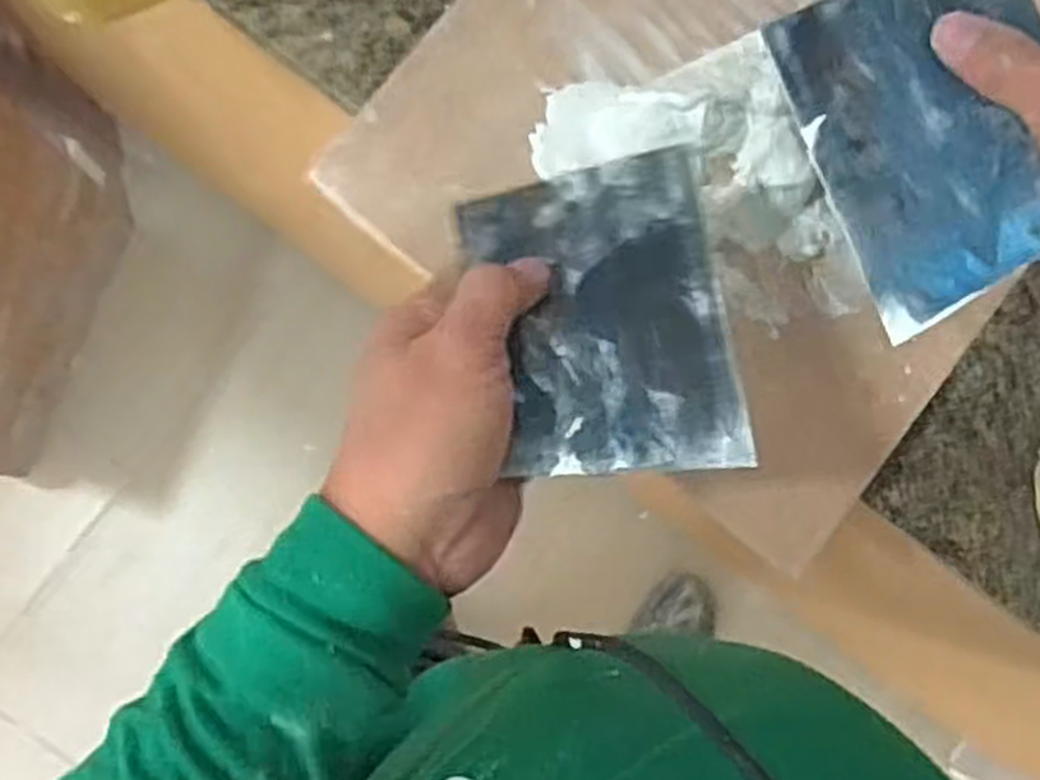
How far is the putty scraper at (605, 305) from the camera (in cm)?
39.5
